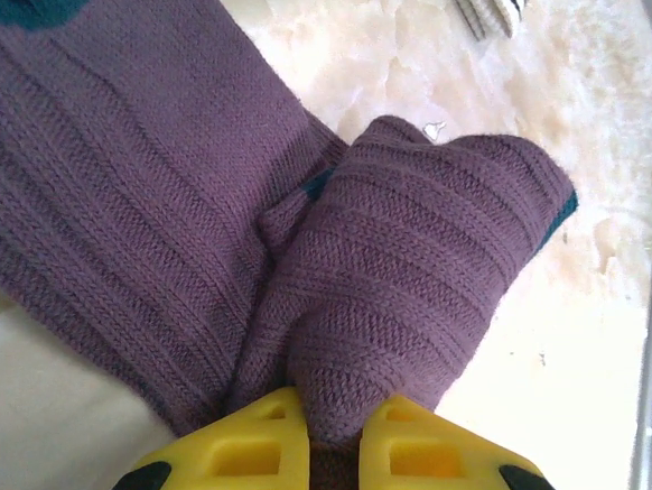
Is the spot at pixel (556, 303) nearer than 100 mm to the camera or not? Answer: No.
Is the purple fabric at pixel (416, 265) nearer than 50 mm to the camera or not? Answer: No.
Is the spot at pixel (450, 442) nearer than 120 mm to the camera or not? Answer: Yes.
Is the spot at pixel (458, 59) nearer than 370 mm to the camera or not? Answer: Yes.
